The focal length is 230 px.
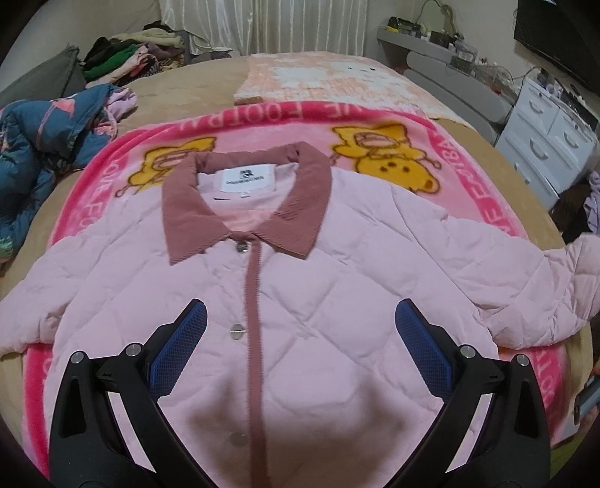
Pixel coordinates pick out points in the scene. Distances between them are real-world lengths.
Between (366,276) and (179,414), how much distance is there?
0.224m

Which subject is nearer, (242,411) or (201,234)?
(242,411)

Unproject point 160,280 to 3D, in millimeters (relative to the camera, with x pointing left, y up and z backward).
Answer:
(150, -44, -216)

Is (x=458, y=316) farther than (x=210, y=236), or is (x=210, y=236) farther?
(x=210, y=236)

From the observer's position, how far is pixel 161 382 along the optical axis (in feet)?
0.193

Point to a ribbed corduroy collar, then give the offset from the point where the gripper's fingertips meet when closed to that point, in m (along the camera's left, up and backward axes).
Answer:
[300,210], offset (-0.002, 0.068, -0.134)

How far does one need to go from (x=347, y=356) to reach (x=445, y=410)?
147 millimetres

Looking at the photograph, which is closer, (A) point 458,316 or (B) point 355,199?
(A) point 458,316

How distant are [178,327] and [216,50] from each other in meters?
2.522

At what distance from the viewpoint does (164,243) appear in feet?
0.791

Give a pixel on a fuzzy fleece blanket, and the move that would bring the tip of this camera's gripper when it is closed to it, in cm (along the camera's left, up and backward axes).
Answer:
(484, 203), offset (-34.5, 10.3, -19.5)

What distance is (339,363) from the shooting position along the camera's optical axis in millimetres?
175

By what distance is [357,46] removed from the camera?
1.819 meters

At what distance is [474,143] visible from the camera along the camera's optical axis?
485 mm

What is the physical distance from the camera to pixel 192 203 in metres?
0.265

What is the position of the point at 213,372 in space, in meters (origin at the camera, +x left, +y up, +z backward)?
(0.075, -0.116, -0.168)

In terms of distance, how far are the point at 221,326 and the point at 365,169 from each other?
0.319 metres

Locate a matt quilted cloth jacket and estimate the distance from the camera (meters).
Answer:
[338, 300], 0.209 meters

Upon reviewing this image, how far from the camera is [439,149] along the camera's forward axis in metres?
0.414

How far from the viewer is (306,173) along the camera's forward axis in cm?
29.5
